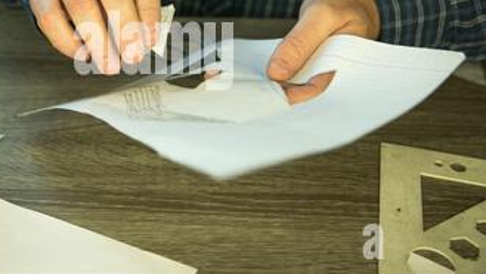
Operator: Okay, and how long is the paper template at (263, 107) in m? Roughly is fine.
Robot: 0.28
